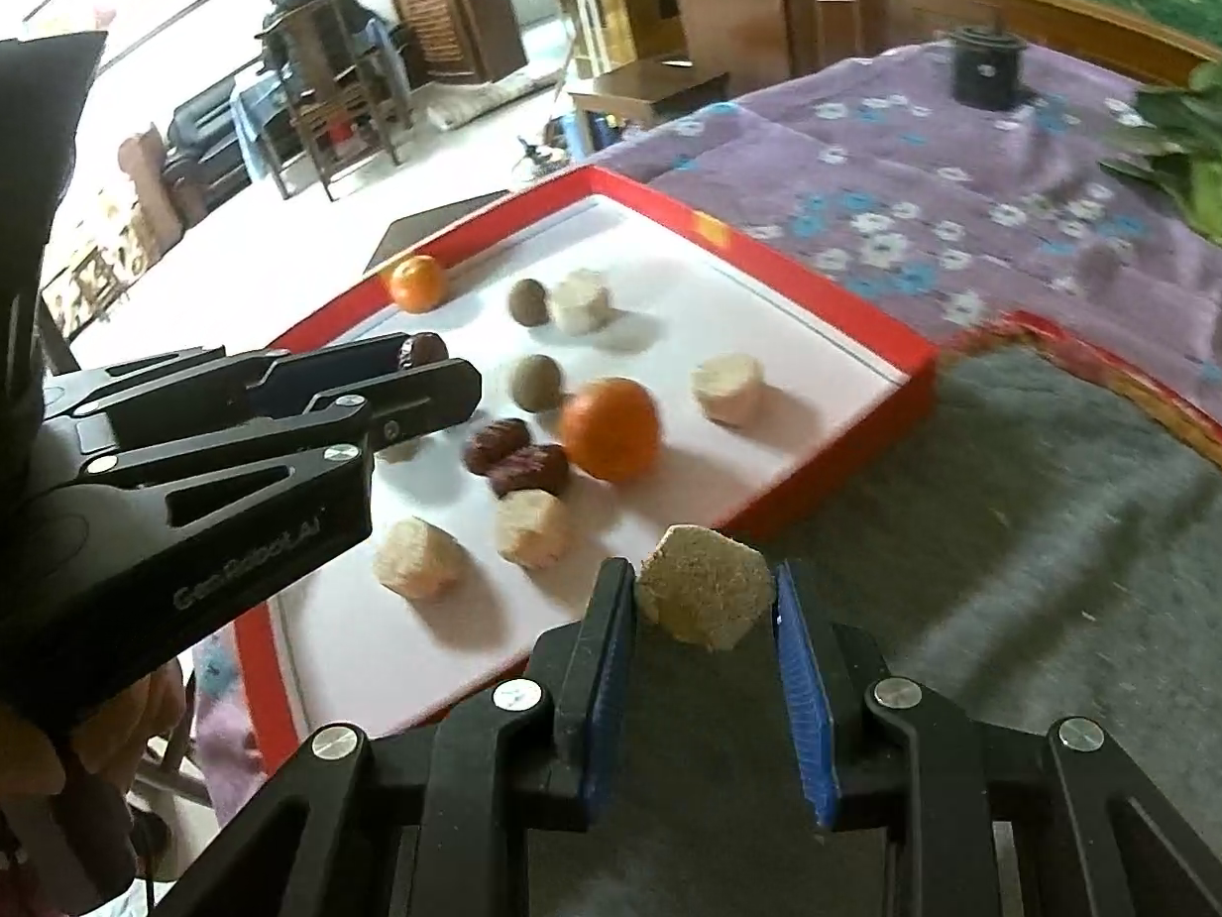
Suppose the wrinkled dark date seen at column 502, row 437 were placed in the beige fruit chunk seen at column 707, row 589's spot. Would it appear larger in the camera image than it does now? Yes.
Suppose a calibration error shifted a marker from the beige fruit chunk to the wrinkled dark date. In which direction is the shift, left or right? Left.
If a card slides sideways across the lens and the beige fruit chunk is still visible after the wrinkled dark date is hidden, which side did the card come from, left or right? Left.
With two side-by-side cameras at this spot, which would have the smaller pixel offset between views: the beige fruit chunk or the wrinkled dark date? The wrinkled dark date.
